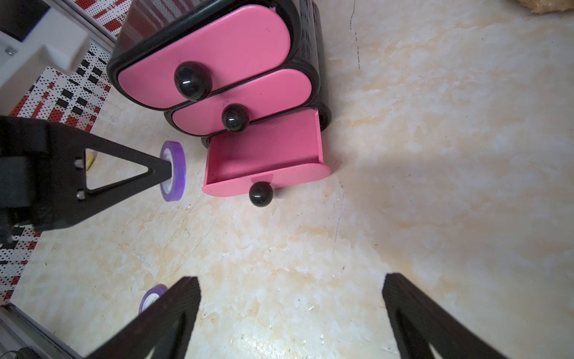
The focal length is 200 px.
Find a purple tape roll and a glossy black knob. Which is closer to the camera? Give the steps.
Purple tape roll: pixel (172, 187), depth ≈ 19.6 cm
Glossy black knob: pixel (192, 77), depth ≈ 17.3 cm
Depths: 17.3 < 19.6
Answer: glossy black knob
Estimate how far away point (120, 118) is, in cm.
56.5
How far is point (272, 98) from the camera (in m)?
0.22
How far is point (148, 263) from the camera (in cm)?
34.6
